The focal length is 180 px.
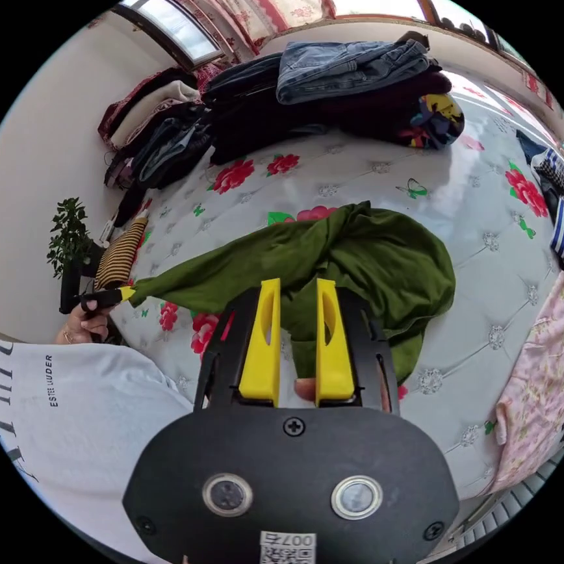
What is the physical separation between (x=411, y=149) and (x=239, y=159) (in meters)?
0.480

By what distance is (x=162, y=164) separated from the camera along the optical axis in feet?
1.813

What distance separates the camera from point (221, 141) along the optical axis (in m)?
0.444

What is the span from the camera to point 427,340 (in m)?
0.177

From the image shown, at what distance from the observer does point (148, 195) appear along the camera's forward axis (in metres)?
0.810

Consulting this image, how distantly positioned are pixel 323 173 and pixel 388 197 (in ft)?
0.479

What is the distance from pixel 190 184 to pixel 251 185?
342mm

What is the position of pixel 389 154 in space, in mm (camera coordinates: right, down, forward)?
(222, -268, 285)

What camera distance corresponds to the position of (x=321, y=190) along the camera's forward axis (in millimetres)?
317

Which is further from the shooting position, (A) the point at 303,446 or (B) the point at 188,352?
(B) the point at 188,352

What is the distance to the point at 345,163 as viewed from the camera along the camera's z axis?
320mm

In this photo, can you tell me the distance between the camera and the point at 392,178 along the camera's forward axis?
26.5 centimetres

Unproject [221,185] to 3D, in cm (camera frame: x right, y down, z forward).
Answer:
(-17.7, -28.2, 47.5)

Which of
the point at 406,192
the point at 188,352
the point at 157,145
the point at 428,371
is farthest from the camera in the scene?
the point at 157,145

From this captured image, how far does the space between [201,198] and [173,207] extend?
16.4 cm

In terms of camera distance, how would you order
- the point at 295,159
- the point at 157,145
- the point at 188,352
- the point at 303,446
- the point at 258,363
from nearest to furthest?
the point at 303,446 < the point at 258,363 < the point at 188,352 < the point at 295,159 < the point at 157,145

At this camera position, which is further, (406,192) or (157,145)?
(157,145)

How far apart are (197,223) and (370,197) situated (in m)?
0.424

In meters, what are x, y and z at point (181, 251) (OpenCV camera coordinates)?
(-0.270, -0.084, 0.444)

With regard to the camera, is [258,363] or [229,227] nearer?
[258,363]

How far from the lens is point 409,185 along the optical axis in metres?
0.248

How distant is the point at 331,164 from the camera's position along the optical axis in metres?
0.333

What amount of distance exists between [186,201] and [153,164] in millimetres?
293
